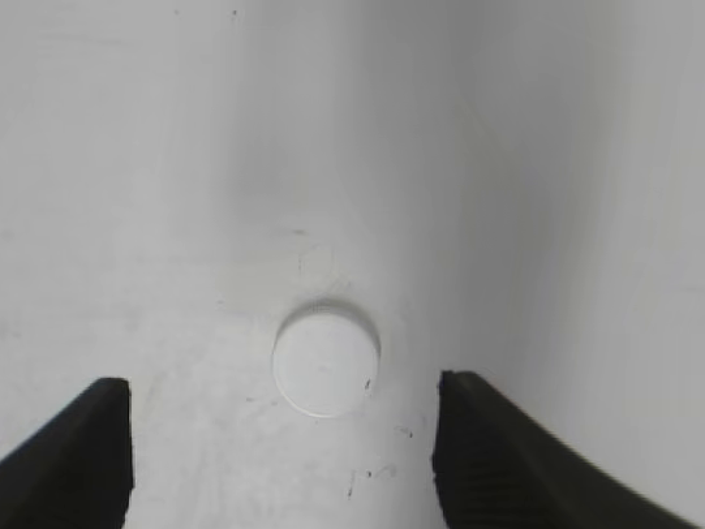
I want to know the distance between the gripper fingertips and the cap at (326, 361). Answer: 10.3 centimetres
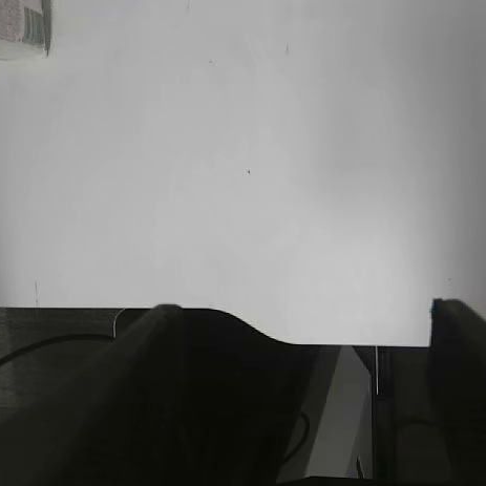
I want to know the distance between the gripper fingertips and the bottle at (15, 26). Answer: 29.5 centimetres
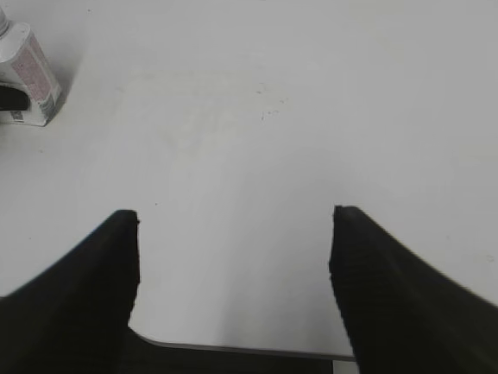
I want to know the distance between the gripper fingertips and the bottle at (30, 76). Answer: 36.0 centimetres
